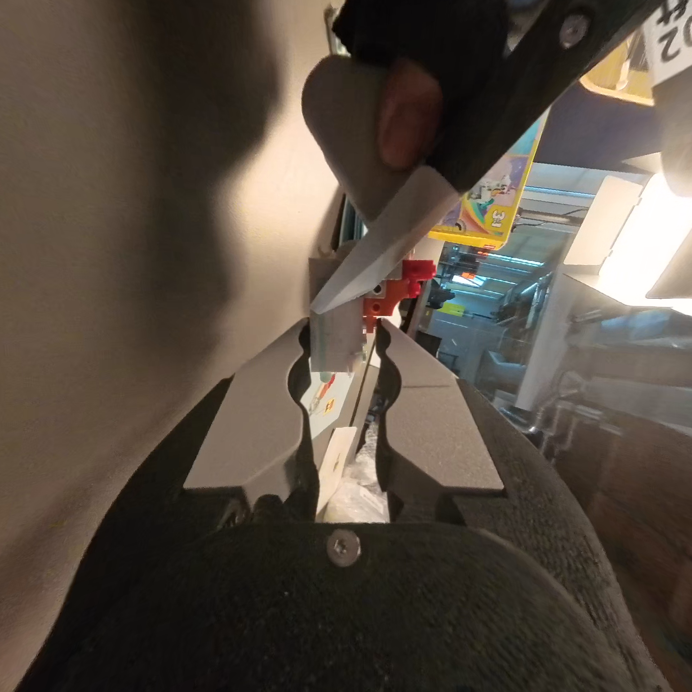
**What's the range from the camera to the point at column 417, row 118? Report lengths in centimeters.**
Approx. 8.3 cm.

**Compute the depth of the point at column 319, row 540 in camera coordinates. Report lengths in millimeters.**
Approx. 51 mm.

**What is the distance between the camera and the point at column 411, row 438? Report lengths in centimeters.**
Approx. 7.4 cm.

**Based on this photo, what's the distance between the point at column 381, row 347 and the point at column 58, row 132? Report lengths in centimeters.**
Approx. 10.9 cm.

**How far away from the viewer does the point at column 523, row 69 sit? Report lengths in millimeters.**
Approx. 69 mm.

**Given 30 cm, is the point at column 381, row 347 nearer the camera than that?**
Yes.

